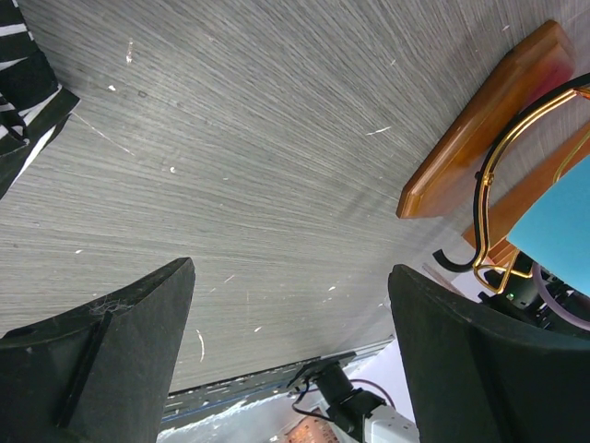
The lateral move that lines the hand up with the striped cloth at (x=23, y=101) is 9.1 cm to the left.
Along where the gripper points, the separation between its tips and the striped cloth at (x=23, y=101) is 2.8 cm.
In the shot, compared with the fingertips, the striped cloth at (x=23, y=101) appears higher.
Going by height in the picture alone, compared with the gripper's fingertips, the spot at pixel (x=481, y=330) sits lower.
